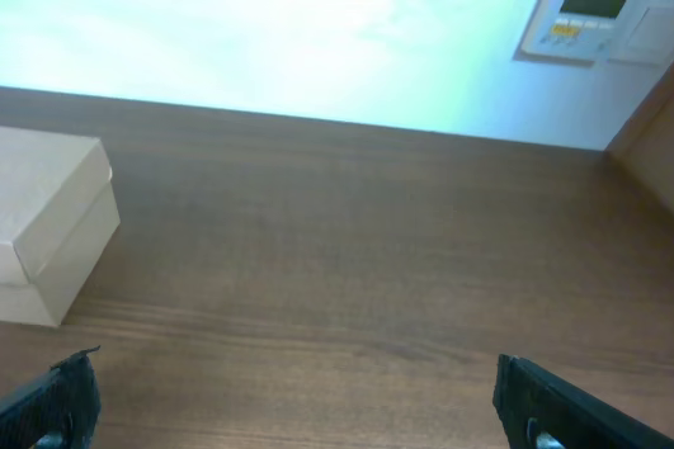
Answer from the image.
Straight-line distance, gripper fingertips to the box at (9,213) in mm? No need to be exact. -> 274 mm.
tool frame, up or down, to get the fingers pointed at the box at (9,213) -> Down.
